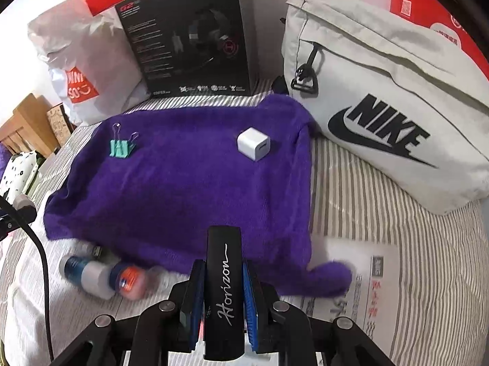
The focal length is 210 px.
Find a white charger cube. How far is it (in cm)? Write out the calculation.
Location: (254, 144)
Edges: (239, 134), (268, 153)
Size in pixels = sqrt((268 - 239)^2 + (153 - 134)^2) = 35 px
Actual size: about 4.1 cm
Depth = focal length * actual size / size in pixels = 210 * 4.1 / 35 = 24.6 cm
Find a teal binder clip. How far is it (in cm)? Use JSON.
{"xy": [122, 147], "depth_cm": 28.5}
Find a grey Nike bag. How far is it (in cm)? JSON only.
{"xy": [386, 100], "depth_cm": 14.3}
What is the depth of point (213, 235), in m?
0.125
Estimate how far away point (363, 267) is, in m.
0.162
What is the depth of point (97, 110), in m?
0.341
